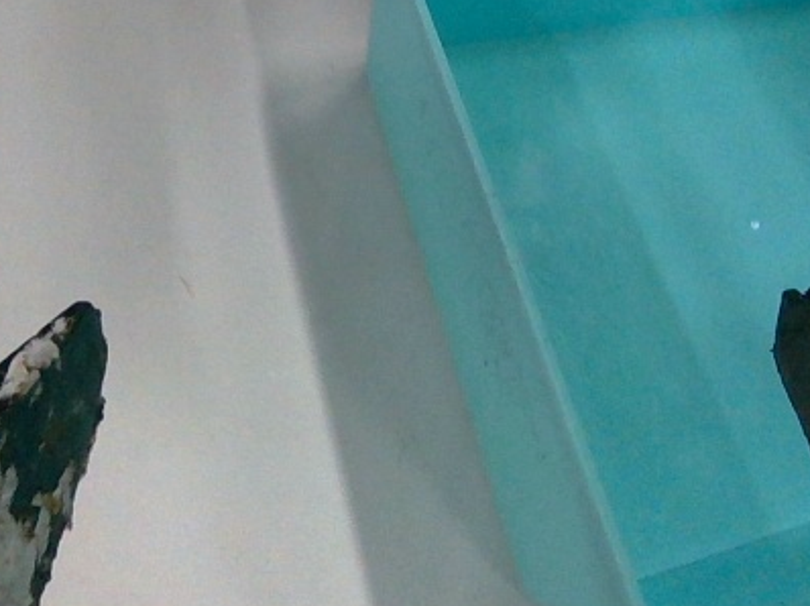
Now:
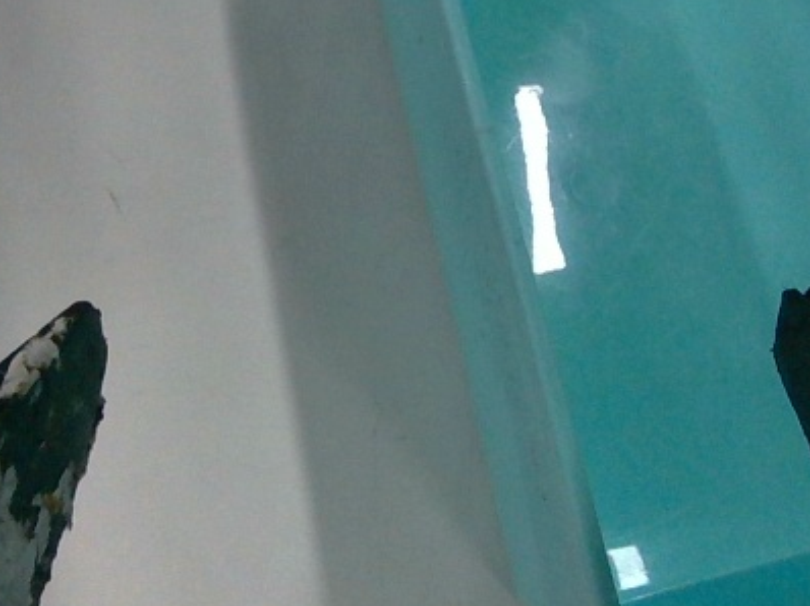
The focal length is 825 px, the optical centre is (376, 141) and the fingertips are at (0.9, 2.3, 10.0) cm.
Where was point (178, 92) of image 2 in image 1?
[231, 203]
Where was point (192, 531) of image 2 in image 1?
[251, 551]
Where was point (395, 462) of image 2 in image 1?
[418, 487]
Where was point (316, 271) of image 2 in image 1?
[347, 339]
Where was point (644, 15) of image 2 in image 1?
[580, 141]
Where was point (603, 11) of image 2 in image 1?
[549, 137]
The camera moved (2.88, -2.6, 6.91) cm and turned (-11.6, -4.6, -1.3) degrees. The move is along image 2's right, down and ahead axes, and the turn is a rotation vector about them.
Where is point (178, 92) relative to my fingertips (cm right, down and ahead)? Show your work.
In image 1: (231, 203)
Lens distortion: small
Without the rotation = (231, 203) rotated by (11.6, 4.6, 1.3) degrees = (299, 33)
Shift in x = 299 - 178 = 121 px
Pixels from centre = 299 - 376 = -77 px
Depth = (focal length * move right - pixels from centre * move ahead) / shift = (825 * 2.88 - (-77) * 6.91) / 121 = (2376 - (-532.07)) / 121 = 2908.07 / 121 = 24.0 cm
Right of the camera = (x - centre x) * depth / focal length = (178 - 376) * 24.0 / 825 = -5.8 cm
Down from the camera = (y - centre y) * depth / focal length = (92 - 141) * 24.0 / 825 = -1.4 cm
From the fingertips = (right, down, depth) - fingertips = (-5.8, -1.4, 24.0) - (0.9, 2.3, 10.0) = (-6.7, -3.7, 14.0) cm
Between the fingers? no
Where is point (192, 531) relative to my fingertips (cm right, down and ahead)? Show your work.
In image 1: (251, 551)
Lens distortion: small
Without the rotation = (251, 551) rotated by (11.6, 4.6, 1.3) degrees = (318, 355)
Shift in y = 355 - 531 = -176 px
Pixels from centre = 355 - 141 = 214 px
Depth = (focal length * move down - pixels from centre * move ahead) / shift = (825 * (-2.6) - 214 * 6.91) / (-176) = (-2145 - 1478.74) / (-176) = -3623.74 / (-176) = 20.6 cm
Right of the camera: about -4.6 cm
Down from the camera: about 9.9 cm
From the fingertips = (right, down, depth) - fingertips = (-4.6, 9.9, 20.6) - (0.9, 2.3, 10.0) = (-5.5, 7.6, 10.6) cm
Between the fingers? no
